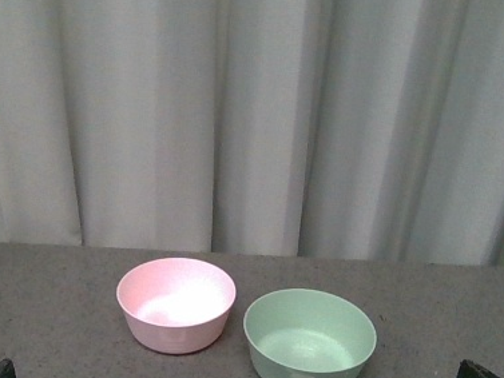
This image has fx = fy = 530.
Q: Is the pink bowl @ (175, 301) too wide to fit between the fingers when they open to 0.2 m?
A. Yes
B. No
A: B. No
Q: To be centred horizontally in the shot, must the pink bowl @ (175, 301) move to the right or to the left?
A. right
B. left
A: A. right
